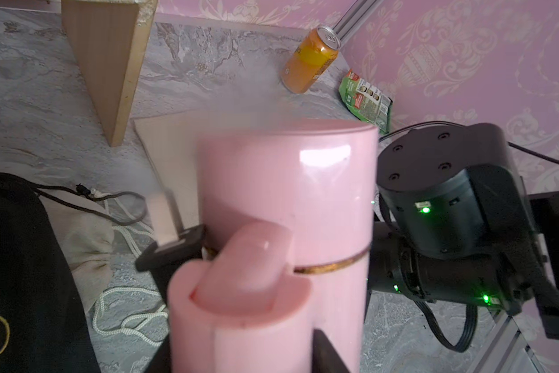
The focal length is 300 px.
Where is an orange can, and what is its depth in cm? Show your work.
Pixel: (316, 52)
Opposite edges: (297, 47), (323, 71)
Span in the image = √((323 − 297)² + (71 − 47)²) = 35 px
Physical span ≈ 6.2 cm
Distance = focal length × physical span ÷ span in the image = 300 × 6.2 ÷ 35 = 53.1 cm
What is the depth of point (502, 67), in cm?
58.6
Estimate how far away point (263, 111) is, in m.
0.54
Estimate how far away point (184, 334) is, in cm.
6.1
